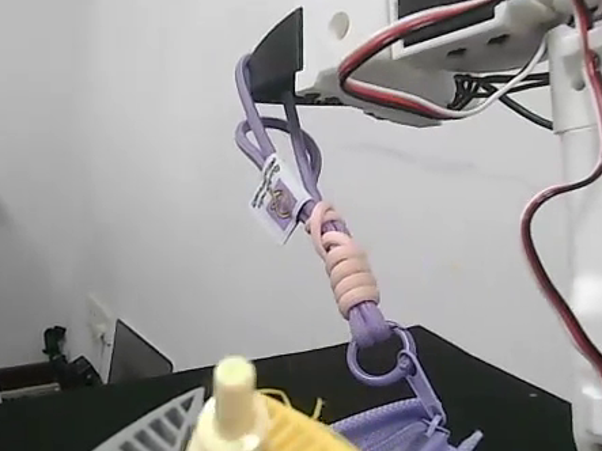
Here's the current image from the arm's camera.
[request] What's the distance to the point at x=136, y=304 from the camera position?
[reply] 148.2 centimetres
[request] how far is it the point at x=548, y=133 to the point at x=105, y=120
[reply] 117.4 centimetres
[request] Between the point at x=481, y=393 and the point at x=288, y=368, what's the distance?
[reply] 21.0 centimetres
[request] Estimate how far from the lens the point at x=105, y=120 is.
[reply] 158.1 centimetres
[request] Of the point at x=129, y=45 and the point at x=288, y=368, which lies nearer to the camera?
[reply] The point at x=288, y=368
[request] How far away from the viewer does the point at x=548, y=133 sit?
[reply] 72.7 centimetres
